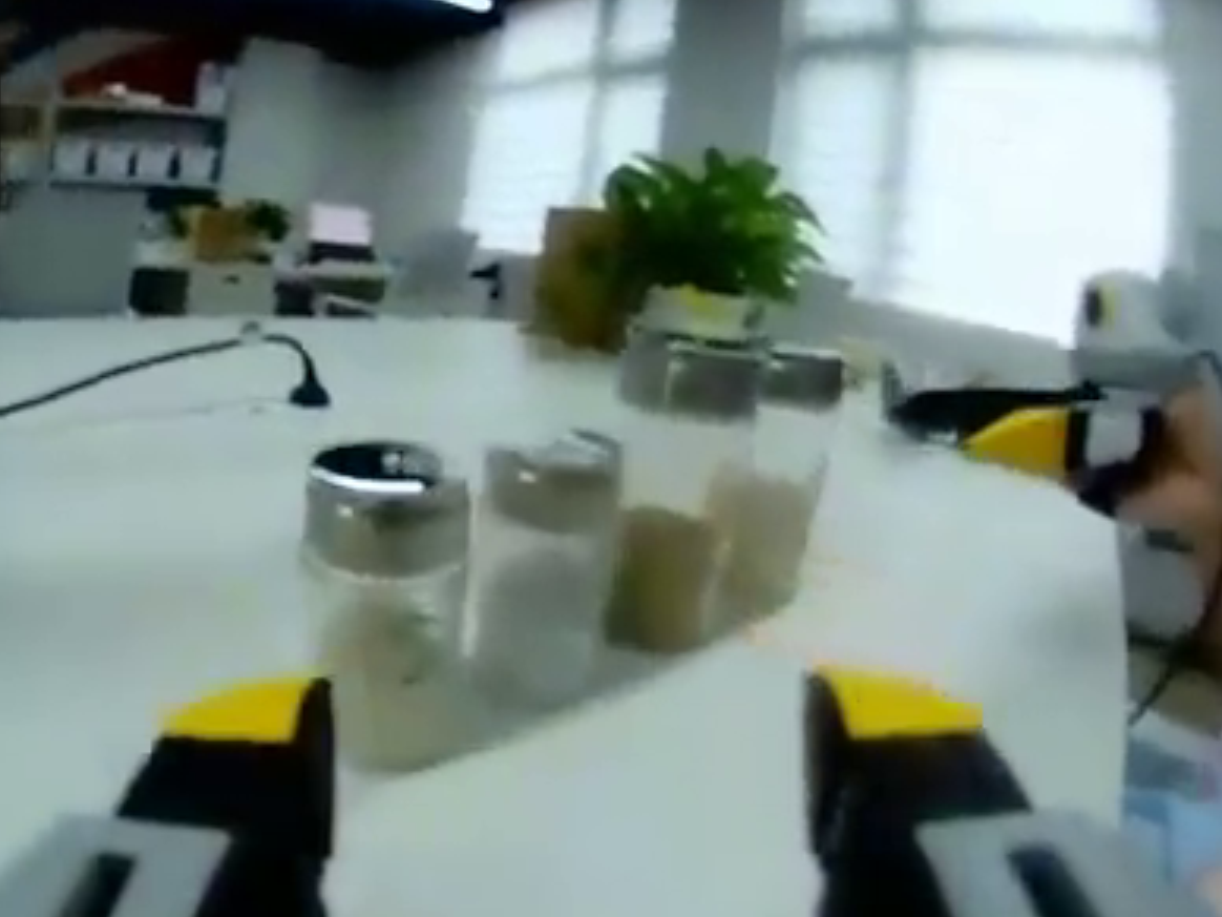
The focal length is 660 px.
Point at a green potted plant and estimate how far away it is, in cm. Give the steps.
Pixel: (713, 241)
Edges: (606, 242), (814, 242)
Span in pixels = 814 - 606 = 208 px
Actual span ≈ 33.5 cm
Depth = focal length × actual span / span in pixels = 660 × 33.5 / 208 = 106.3 cm
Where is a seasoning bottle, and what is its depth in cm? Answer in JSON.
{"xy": [388, 518], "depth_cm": 14.7}
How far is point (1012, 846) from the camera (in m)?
0.05
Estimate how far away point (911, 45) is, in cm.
212.5
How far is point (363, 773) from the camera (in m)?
0.16
